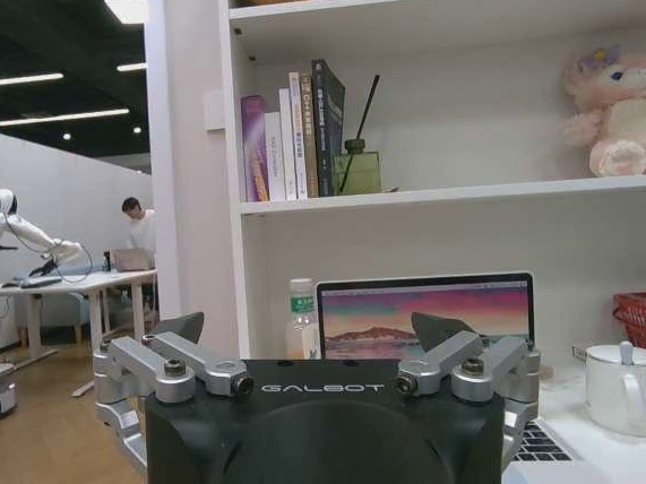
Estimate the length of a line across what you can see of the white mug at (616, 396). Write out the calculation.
Physical size: about 11.1 cm
Edge pixels: (616, 345), (616, 430)
Apparent size = 430 - 345 = 85 px
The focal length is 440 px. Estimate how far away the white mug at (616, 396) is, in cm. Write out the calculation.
Distance from the camera = focal length * physical size / apparent size = 440 * 11.1 / 85 = 57.5 cm
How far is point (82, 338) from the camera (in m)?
4.280
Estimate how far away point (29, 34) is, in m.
5.106
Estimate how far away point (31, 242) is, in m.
2.777
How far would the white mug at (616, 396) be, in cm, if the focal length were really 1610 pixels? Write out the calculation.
Distance from the camera = focal length * physical size / apparent size = 1610 * 11.1 / 85 = 210.2 cm
